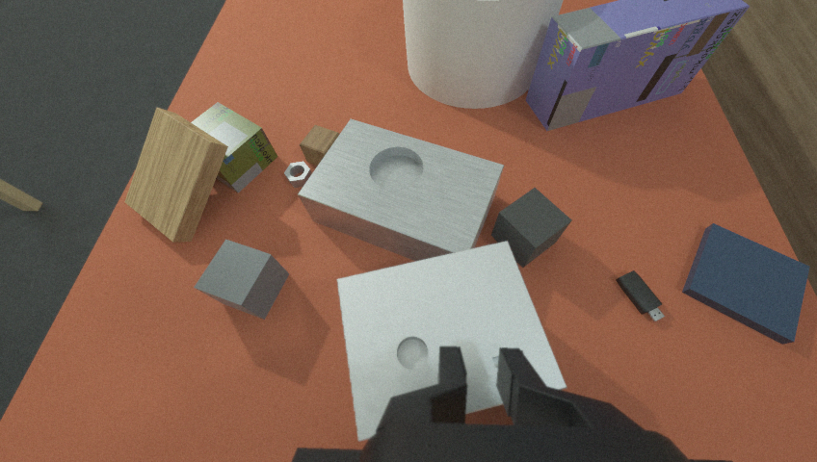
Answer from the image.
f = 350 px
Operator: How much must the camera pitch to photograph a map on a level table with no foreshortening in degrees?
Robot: About 28°
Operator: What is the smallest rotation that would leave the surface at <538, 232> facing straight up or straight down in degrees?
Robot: About 0°
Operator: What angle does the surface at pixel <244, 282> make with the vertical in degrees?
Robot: About 90°
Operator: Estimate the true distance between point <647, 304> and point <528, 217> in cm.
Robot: About 9.8 centimetres
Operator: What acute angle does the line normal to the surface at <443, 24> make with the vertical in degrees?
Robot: About 90°
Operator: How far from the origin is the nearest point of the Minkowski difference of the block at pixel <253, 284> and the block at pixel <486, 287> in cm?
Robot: About 6.1 centimetres
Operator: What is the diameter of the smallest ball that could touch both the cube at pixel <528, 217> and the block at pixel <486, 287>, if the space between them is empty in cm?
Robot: About 2.7 centimetres
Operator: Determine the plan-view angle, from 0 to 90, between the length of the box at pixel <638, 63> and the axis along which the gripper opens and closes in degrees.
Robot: About 19°
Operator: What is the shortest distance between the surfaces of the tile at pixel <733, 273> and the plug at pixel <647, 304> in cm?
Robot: About 2.2 centimetres
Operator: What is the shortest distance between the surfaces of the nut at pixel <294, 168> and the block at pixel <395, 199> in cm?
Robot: About 2.3 centimetres
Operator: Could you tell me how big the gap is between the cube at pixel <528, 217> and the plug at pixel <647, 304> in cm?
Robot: About 4.7 centimetres
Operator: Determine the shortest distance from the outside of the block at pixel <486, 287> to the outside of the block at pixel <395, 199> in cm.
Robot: About 0.7 centimetres
